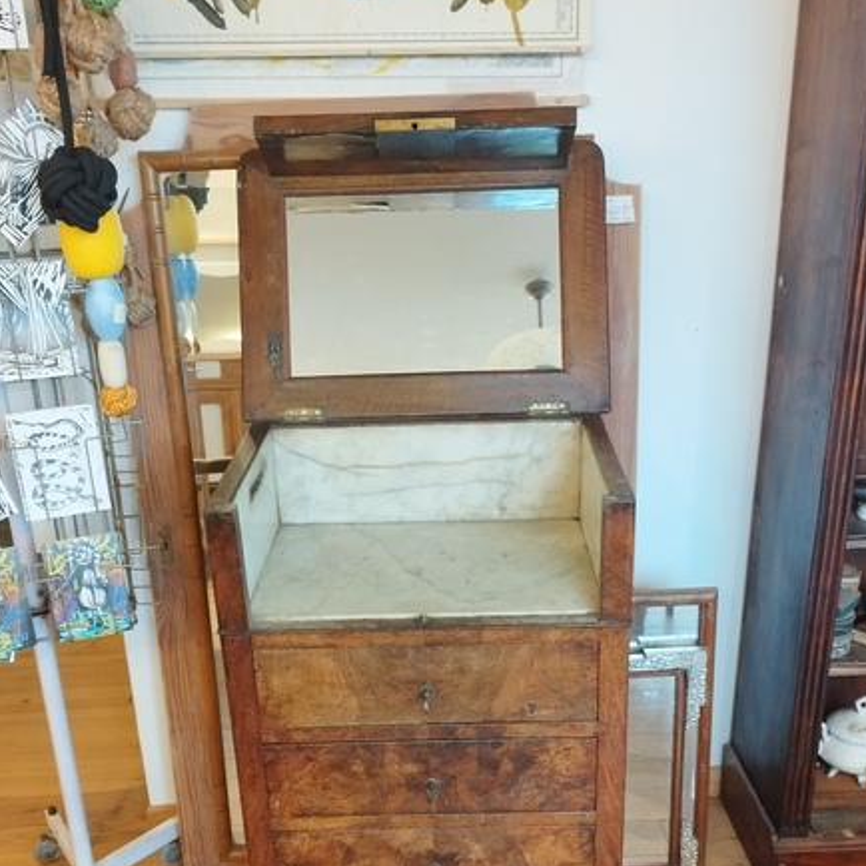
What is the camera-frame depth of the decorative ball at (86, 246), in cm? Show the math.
Edge pixels: (103, 216), (118, 275)
True span parallel to the image plane: about 8.1 cm
Apparent span = sqrt((118 - 103)^2 + (275 - 216)^2) = 61 px
Focal length: about 1110 px
Distance = focal length * true span / apparent span = 1110 * 8.1 / 61 = 147.4 cm
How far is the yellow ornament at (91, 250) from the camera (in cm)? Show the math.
Edge pixels: (103, 216), (119, 274)
True span parallel to the image plane: about 8.0 cm
Apparent span = sqrt((119 - 103)^2 + (274 - 216)^2) = 60 px
Distance = focal length * true span / apparent span = 1110 * 8.0 / 60 = 148.0 cm
